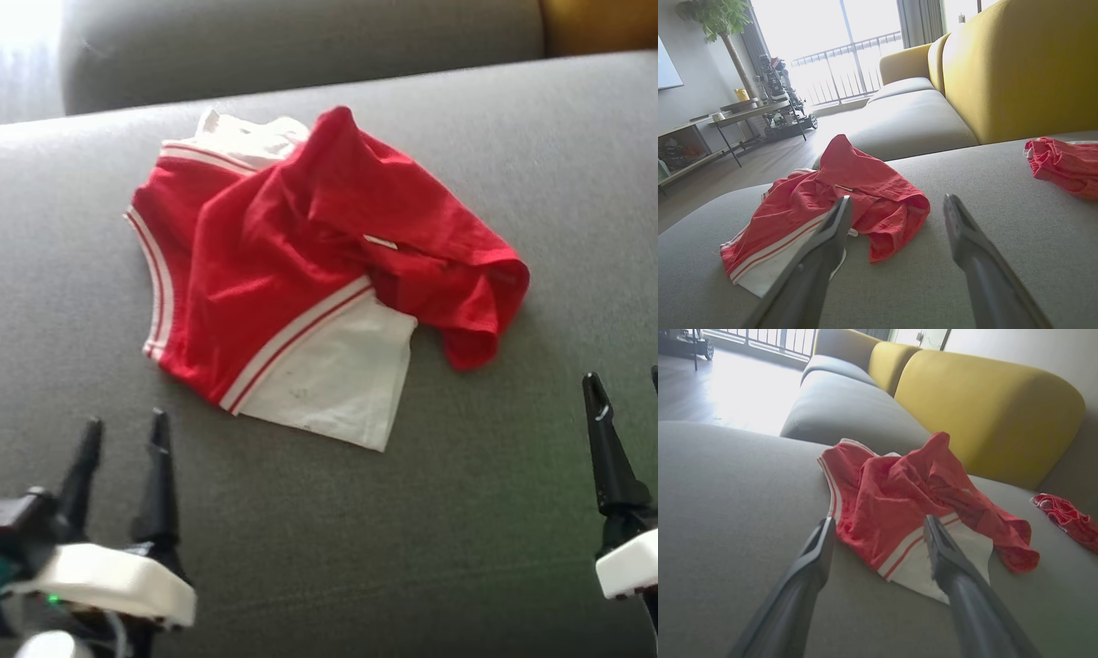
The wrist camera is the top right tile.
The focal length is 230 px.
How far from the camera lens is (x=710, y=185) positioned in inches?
74.79

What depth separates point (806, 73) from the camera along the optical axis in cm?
351.2

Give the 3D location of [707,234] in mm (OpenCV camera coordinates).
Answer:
(-309, 128, 425)

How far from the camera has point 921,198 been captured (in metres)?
0.289

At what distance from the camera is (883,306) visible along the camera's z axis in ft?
0.702

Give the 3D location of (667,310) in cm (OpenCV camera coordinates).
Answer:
(-26.3, 18.3, 28.5)

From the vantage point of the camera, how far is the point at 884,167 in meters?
0.368

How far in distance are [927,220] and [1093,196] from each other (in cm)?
19.7

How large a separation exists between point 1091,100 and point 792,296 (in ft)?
2.316

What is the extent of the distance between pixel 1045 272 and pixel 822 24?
12.350ft

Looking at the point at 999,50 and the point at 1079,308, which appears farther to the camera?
the point at 999,50

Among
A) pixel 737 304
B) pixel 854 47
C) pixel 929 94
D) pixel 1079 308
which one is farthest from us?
pixel 854 47

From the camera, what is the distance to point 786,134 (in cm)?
274.7

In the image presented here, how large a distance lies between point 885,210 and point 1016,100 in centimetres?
46.6

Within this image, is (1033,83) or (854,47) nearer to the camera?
(1033,83)

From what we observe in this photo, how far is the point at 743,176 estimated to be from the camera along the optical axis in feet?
6.204

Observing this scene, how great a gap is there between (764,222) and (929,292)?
0.250 meters

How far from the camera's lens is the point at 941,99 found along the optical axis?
44.29 inches

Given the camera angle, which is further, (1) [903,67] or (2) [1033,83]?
(1) [903,67]

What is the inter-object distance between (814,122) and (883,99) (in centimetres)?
155.6

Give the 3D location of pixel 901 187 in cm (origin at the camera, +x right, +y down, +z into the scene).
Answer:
(3.6, 3.3, 33.1)

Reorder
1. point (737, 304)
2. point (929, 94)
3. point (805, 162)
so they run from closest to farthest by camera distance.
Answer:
point (737, 304)
point (929, 94)
point (805, 162)

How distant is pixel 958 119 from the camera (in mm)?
786
